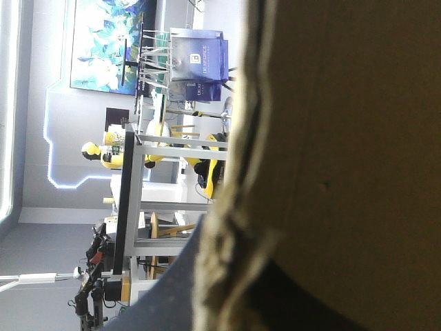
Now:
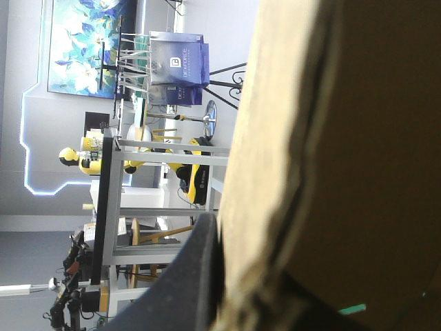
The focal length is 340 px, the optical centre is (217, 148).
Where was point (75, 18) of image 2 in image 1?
[97, 16]
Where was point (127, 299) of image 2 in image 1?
[146, 290]
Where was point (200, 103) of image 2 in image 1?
[218, 99]
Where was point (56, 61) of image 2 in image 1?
[78, 58]
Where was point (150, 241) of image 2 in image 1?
[168, 235]
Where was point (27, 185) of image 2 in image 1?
[50, 179]
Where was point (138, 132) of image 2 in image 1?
[157, 127]
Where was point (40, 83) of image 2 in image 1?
[63, 79]
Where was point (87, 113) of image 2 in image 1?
[108, 109]
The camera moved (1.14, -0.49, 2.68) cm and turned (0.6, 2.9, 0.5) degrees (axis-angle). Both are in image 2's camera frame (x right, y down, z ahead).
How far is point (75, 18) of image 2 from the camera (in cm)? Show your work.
In image 1: (97, 16)
Lens distortion: small
Without the rotation = (97, 16) rotated by (-0.6, -2.9, -0.5) degrees = (77, 19)
Parallax in x = 77 − 75 = 2 px, too small to triangulate
Estimated depth ≈ 597.7 cm
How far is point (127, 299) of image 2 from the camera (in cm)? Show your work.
In image 1: (146, 290)
Lens distortion: small
Without the rotation = (146, 290) rotated by (-0.6, -2.9, -0.5) degrees = (129, 297)
Parallax in x = 129 − 127 = 2 px, too small to triangulate
Estimated depth ≈ 212.1 cm
